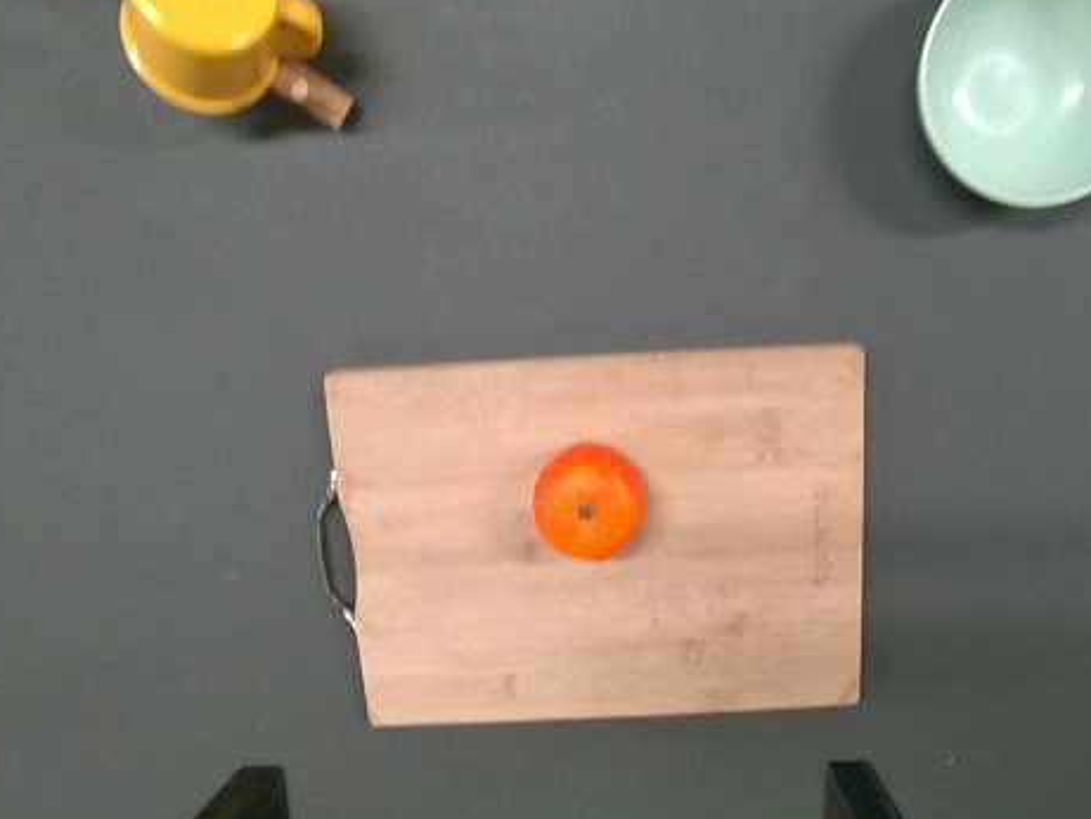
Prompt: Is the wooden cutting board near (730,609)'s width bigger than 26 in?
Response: no

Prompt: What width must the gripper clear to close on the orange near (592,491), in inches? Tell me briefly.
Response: A gripper closing on the orange near (592,491) needs an opening of about 2.6 in.

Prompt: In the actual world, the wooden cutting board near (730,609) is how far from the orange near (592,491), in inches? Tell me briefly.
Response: The distance from the wooden cutting board near (730,609) to the orange near (592,491) is 5.4 in.

